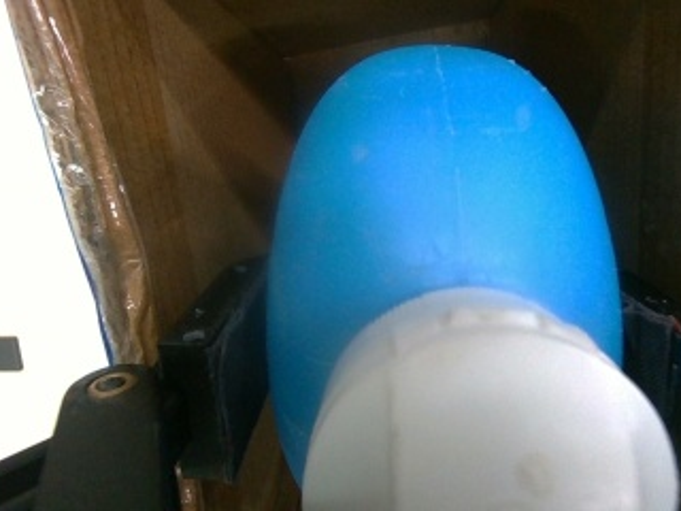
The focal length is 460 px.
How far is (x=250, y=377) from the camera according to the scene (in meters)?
0.08

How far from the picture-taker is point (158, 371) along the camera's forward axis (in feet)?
0.22

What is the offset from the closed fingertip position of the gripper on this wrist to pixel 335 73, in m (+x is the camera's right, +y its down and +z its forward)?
(-0.021, -0.090, 0.098)

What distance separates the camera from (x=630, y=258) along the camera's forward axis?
8.6 centimetres

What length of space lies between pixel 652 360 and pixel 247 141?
0.12 meters

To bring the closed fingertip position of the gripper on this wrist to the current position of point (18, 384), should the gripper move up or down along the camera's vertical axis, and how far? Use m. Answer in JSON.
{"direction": "down", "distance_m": 0.069}

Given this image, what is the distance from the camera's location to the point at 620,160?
0.09 metres

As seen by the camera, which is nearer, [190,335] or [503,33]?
[190,335]

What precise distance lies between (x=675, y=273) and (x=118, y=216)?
86mm

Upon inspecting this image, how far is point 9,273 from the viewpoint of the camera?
0.27m

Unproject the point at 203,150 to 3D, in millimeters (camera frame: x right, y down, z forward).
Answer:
(-30, -23, 105)

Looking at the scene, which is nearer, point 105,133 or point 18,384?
point 105,133

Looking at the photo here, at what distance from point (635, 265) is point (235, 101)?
108 millimetres

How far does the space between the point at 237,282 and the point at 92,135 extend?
0.03 meters

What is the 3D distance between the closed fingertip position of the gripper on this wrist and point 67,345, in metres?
0.24

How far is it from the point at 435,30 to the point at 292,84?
2.68 inches

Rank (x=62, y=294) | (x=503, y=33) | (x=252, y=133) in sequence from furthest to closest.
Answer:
(x=62, y=294)
(x=503, y=33)
(x=252, y=133)

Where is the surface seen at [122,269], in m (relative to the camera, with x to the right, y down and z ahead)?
(-0.032, 0.002, 0.072)

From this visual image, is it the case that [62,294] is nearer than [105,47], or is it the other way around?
[105,47]

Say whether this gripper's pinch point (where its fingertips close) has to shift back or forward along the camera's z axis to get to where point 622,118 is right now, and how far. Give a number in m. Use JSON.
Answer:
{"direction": "back", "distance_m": 0.024}

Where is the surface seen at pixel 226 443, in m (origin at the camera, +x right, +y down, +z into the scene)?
(-0.017, 0.028, 0.069)

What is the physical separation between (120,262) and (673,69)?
0.09 m

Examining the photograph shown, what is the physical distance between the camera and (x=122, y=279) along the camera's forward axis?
0.07 m

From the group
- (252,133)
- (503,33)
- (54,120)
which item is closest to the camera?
(54,120)

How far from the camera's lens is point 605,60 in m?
0.09

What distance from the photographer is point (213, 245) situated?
9.2 cm

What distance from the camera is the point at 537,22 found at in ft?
0.43
